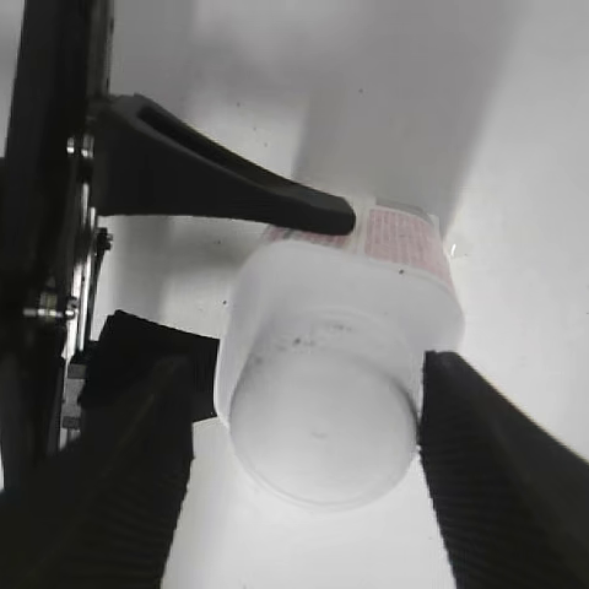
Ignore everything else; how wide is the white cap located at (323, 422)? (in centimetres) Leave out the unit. 3.6
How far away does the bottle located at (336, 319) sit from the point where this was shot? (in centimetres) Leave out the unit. 12.9
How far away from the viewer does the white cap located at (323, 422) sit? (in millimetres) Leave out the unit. 119
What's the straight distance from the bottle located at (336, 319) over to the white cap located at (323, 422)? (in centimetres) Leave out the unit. 2.2
